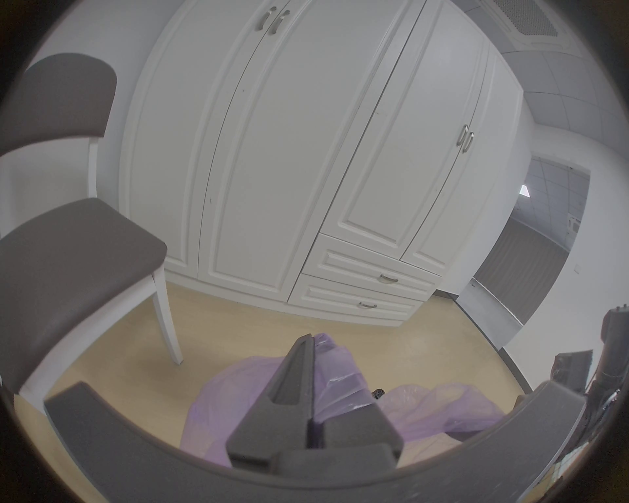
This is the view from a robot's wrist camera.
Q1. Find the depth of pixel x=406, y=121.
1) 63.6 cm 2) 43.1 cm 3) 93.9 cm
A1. 2

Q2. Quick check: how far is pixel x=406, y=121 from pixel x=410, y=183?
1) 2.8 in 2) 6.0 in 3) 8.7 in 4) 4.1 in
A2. 3

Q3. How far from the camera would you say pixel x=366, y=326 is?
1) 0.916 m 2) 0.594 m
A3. 1

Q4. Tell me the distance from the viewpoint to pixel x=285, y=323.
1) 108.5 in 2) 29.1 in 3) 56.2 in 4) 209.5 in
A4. 2

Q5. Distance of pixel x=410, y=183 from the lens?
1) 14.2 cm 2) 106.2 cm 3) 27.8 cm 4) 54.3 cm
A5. 4

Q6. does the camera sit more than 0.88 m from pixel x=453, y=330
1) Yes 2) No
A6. 1

